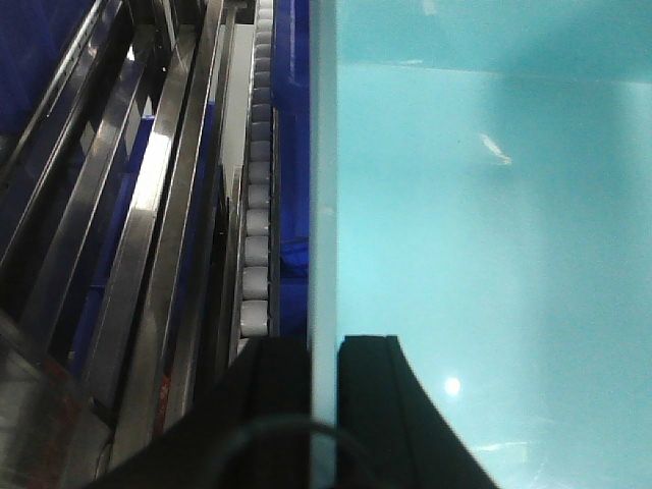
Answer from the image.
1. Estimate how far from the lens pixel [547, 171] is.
21 cm
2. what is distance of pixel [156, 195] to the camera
49 cm
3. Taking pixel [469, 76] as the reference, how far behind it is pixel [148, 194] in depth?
27 cm
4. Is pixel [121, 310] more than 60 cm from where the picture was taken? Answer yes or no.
No
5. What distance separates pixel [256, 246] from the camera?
48 cm
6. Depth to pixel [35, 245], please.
43 cm
